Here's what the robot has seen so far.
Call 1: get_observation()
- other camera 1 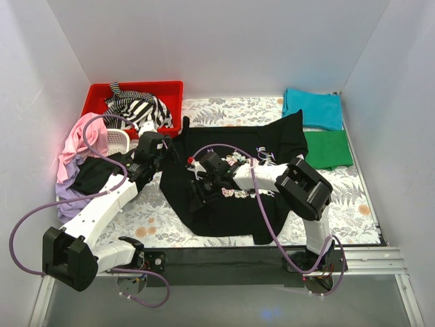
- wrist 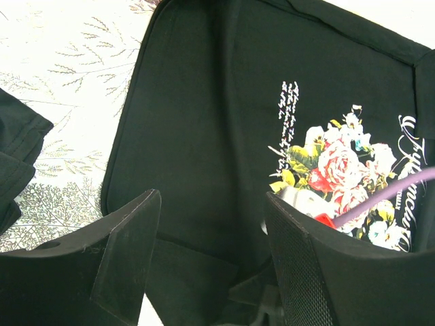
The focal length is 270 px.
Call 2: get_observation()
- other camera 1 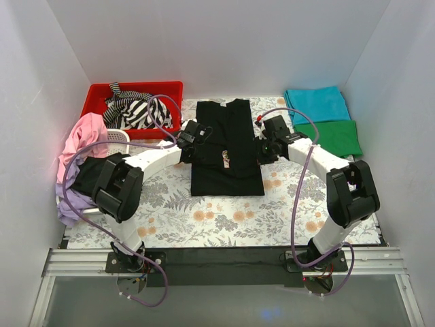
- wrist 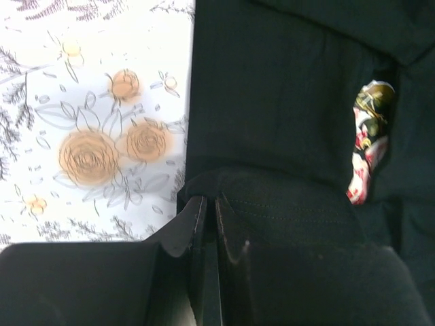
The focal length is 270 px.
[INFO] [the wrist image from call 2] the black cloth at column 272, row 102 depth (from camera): 18.4 cm
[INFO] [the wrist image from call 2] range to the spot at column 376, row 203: 20.8 cm
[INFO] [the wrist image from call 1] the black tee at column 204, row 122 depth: 30.2 cm
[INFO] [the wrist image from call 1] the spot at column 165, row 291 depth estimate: 29.1 cm
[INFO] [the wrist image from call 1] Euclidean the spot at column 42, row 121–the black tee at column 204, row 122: 16.0 cm
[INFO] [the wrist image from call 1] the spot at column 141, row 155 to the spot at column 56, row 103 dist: 9.5 cm
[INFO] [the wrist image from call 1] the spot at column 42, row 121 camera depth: 24.9 cm
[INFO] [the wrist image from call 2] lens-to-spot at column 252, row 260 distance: 4.0 cm
